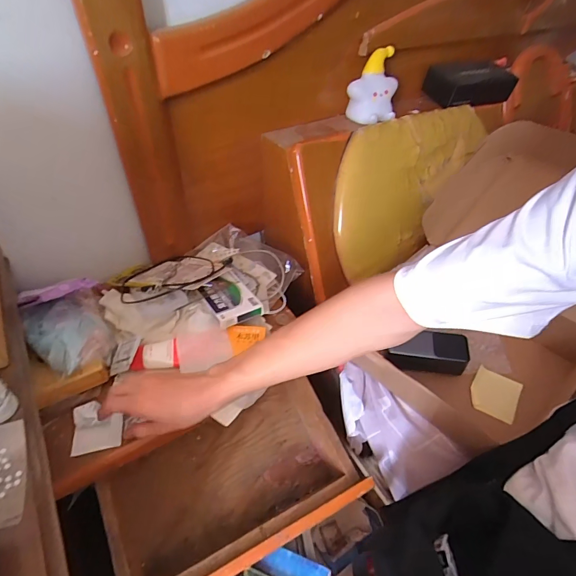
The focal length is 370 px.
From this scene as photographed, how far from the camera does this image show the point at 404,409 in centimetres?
61.0

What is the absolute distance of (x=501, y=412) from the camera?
59.0cm

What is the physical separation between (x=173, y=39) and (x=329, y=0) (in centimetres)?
29.7

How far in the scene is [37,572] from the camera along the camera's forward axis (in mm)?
270

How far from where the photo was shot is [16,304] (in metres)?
0.540

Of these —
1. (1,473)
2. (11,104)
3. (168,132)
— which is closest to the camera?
(1,473)

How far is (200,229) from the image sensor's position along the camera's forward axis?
2.577 feet

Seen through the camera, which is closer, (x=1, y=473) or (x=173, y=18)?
(x=1, y=473)

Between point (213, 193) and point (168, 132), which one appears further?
point (213, 193)

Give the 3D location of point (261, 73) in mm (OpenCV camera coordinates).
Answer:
(-47, -383, 663)

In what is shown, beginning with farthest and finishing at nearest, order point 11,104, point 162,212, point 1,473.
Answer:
point 162,212 > point 11,104 > point 1,473

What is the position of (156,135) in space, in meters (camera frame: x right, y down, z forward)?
(-0.220, -0.256, 0.624)

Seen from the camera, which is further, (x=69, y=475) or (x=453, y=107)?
(x=453, y=107)

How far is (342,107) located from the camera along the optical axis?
0.810 meters

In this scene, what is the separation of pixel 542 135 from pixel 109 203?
2.808 ft

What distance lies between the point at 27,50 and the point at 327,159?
461mm

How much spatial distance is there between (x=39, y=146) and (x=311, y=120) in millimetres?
501

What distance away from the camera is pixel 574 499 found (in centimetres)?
39.2

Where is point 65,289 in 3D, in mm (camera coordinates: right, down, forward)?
(-324, 2, 542)

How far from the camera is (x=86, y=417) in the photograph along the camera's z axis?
0.497 meters

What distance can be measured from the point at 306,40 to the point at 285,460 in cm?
75.1

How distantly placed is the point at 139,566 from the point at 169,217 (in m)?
0.570

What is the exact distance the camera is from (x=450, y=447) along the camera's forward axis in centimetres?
56.3
